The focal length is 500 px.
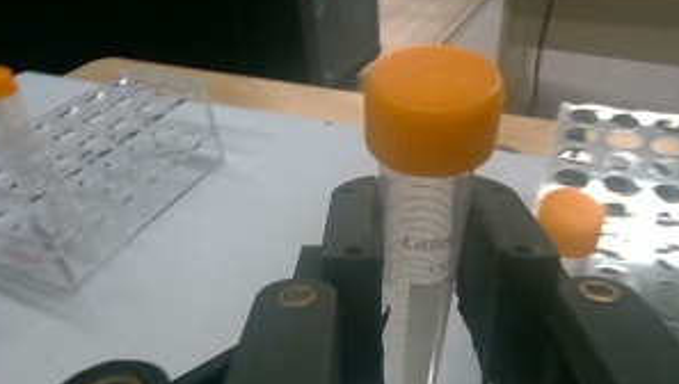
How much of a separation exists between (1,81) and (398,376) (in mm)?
281

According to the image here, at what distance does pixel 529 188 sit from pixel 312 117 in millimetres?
241

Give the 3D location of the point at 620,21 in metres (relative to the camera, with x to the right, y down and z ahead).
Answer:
(0.748, -0.453, 1.283)

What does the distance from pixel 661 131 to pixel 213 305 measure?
281mm

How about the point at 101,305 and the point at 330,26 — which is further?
the point at 330,26

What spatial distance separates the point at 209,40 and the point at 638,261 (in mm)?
1463

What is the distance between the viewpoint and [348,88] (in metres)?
1.980

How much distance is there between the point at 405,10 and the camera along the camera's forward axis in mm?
2858

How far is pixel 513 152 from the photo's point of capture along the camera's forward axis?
43.3cm

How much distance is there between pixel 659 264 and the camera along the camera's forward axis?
0.193m

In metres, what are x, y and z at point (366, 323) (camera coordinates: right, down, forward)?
(0.005, 0.022, 0.080)

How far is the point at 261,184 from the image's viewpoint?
394mm

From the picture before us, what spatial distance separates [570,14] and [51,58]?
1.295 m

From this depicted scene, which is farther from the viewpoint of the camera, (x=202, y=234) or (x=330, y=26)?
(x=330, y=26)

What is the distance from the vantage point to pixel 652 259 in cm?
19.5

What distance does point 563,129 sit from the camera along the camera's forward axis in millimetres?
286

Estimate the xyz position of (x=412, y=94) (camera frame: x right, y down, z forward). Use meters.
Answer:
(0.009, -0.012, 0.062)

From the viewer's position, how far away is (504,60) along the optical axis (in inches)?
59.25

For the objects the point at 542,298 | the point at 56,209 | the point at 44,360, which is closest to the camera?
the point at 542,298

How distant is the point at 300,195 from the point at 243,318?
11.8cm

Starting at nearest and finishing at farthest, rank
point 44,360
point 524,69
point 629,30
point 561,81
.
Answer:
1. point 44,360
2. point 629,30
3. point 524,69
4. point 561,81

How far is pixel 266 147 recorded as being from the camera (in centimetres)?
43.6

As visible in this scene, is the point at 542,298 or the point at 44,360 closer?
the point at 542,298
